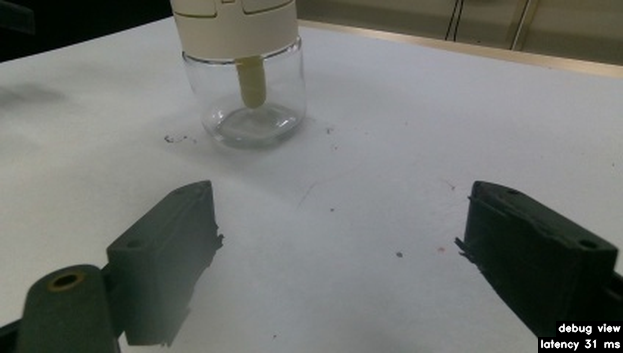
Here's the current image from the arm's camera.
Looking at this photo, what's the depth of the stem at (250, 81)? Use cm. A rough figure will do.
21
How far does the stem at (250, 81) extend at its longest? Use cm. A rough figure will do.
3
